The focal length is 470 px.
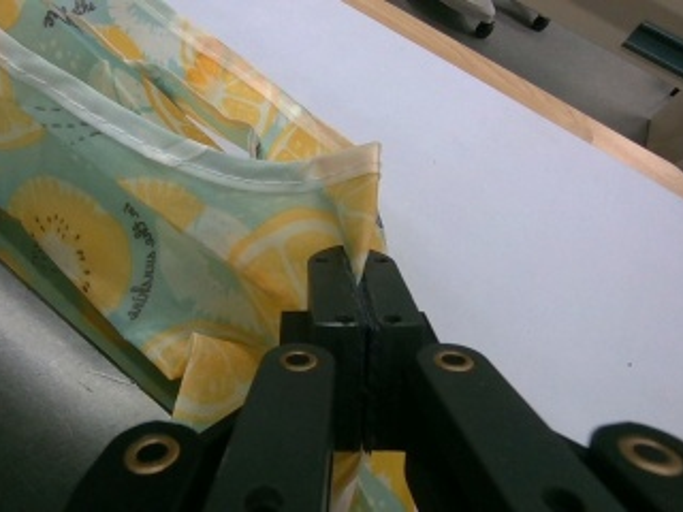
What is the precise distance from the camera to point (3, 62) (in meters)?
0.125

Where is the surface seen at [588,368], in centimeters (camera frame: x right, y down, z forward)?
(11.9, 5.4, 23.4)

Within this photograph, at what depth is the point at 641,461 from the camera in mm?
54

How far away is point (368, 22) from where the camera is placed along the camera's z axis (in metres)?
0.353

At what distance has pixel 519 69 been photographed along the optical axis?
5.431ft

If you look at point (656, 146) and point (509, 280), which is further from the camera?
point (656, 146)

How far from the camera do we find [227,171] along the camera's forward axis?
0.406ft

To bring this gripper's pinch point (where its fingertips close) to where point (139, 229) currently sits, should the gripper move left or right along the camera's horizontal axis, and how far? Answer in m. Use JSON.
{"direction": "left", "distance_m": 0.064}

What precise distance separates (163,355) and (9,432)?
0.157 ft

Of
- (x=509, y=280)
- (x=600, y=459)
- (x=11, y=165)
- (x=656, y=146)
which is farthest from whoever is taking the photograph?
(x=656, y=146)

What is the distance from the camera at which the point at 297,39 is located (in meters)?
0.313

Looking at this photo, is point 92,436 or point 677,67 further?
point 677,67

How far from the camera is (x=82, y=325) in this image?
0.533ft

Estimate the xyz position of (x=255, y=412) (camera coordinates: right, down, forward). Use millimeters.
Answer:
(-11, 20, 57)

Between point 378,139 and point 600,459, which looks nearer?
point 600,459

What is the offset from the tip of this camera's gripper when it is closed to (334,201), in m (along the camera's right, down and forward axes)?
(-0.002, -0.021, 0.008)

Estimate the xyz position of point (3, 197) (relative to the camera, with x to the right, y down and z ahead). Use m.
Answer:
(-0.111, -0.019, 0.144)

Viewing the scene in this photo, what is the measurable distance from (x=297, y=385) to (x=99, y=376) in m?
0.074

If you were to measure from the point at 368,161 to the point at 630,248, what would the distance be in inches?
9.72

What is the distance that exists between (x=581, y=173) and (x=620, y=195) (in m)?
0.029

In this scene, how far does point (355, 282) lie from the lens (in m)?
0.100

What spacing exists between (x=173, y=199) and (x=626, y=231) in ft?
0.922

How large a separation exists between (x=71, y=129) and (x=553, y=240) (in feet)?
0.821

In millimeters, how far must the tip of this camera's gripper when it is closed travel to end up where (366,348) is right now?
33

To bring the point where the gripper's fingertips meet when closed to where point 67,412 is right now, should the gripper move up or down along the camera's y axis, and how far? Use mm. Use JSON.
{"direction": "down", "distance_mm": 31}

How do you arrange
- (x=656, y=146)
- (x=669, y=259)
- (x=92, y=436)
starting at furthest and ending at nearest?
(x=656, y=146)
(x=669, y=259)
(x=92, y=436)

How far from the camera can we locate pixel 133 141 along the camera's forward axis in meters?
0.128
